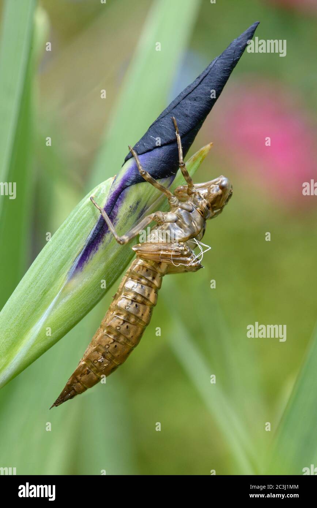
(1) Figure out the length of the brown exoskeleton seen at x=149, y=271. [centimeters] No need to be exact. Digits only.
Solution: 4
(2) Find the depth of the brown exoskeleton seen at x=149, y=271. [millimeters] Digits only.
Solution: 98
